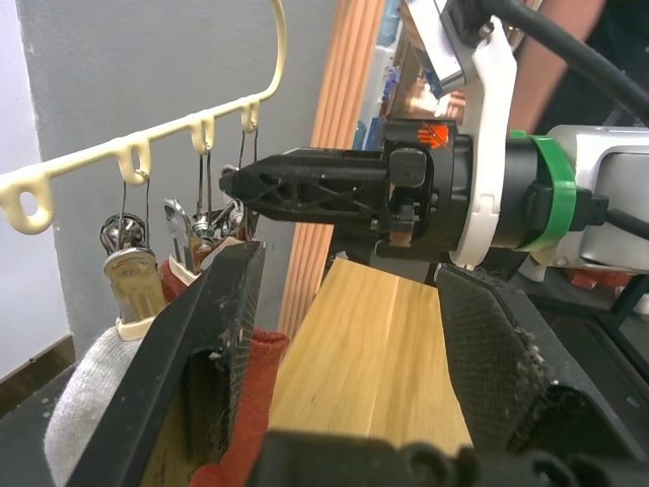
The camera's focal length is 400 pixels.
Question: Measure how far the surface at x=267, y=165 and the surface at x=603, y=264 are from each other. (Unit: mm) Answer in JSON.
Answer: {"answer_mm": 139}

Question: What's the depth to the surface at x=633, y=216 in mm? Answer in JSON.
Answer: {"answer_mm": 140}

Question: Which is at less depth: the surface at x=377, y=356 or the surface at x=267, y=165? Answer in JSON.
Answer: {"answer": "surface at x=267, y=165"}

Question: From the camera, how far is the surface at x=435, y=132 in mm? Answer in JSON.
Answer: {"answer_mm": 141}

